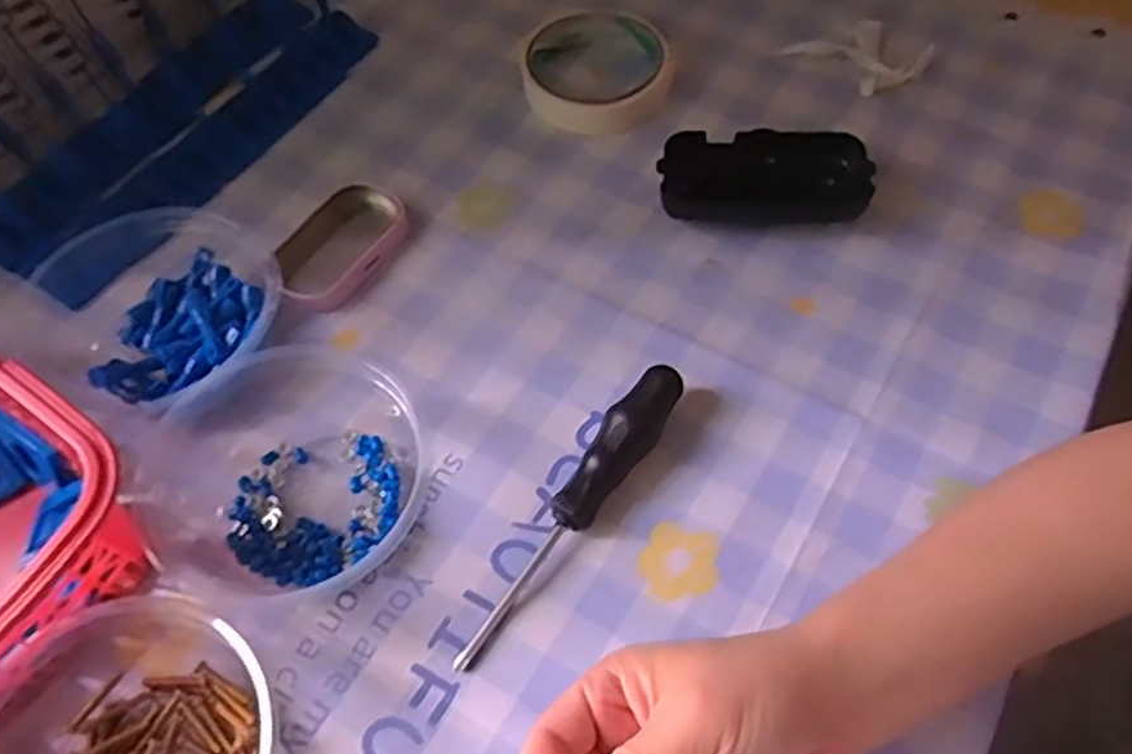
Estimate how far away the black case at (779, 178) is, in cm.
44.9
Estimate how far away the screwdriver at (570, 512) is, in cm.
35.3
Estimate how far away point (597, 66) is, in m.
0.479
